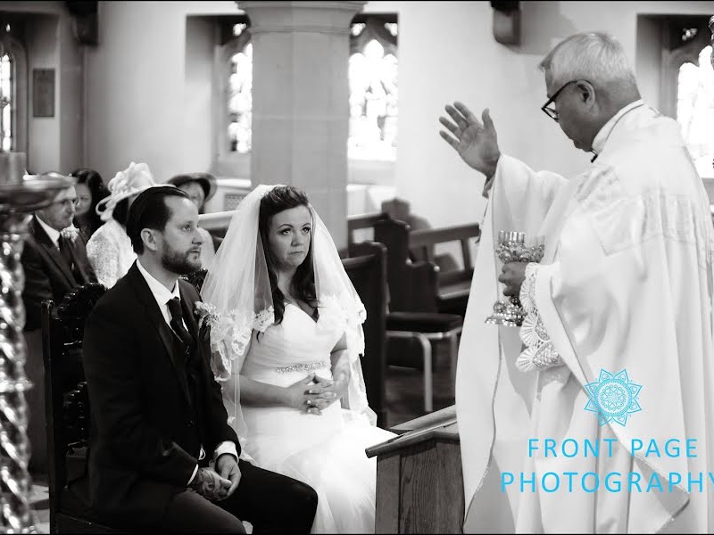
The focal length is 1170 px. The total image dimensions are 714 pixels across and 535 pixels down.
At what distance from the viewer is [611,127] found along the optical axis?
9.96ft

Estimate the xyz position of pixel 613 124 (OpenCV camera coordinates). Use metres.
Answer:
(0.66, -0.37, 3.03)

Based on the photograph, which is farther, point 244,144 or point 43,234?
point 244,144

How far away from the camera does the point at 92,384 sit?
325cm

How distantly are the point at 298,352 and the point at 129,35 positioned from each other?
9.52 m

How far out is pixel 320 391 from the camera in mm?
3951

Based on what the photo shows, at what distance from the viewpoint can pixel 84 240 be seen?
594 cm

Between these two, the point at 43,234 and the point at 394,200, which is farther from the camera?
the point at 394,200

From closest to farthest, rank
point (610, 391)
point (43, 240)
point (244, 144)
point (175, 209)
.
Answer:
point (610, 391) → point (175, 209) → point (43, 240) → point (244, 144)

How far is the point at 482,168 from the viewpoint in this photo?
10.5ft

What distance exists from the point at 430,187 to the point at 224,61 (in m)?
3.15

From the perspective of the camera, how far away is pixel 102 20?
506 inches

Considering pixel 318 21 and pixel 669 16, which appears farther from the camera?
pixel 669 16

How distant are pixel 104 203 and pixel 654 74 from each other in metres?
5.75

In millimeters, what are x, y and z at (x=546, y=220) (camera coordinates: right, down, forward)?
(507, -125, 3131)

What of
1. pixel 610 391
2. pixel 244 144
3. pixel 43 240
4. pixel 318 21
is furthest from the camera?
pixel 244 144

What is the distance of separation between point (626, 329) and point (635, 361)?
0.08 metres

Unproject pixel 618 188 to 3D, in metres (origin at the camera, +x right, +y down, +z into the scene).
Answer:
(0.66, -0.20, 2.95)

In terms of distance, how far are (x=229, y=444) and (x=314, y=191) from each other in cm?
502

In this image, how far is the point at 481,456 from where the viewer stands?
2994mm

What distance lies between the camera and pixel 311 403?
3.93 metres

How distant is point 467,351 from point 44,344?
1306 mm

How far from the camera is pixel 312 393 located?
3941mm
